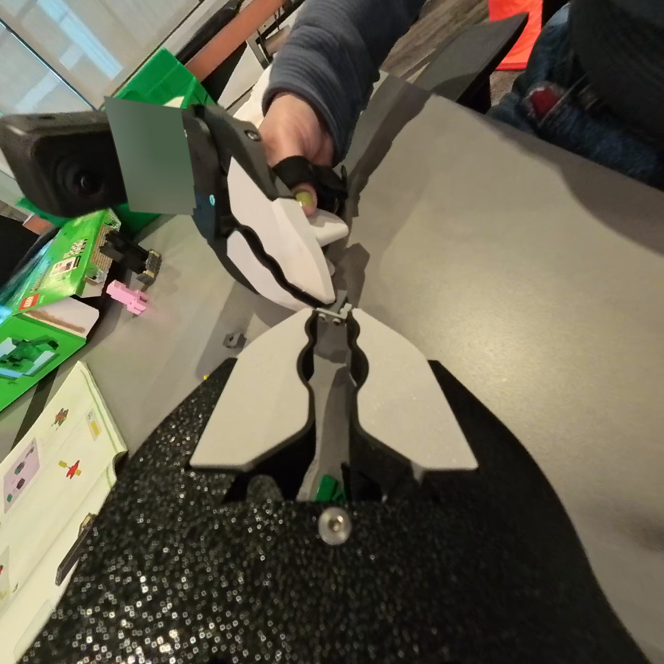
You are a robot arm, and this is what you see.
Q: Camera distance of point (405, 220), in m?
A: 0.200 meters
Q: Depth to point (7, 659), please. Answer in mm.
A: 168 millimeters
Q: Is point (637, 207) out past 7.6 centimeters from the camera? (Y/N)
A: Y
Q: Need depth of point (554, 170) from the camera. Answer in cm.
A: 16.1 centimeters
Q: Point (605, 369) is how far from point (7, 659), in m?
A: 0.360 meters
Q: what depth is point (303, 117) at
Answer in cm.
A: 19.2 centimeters
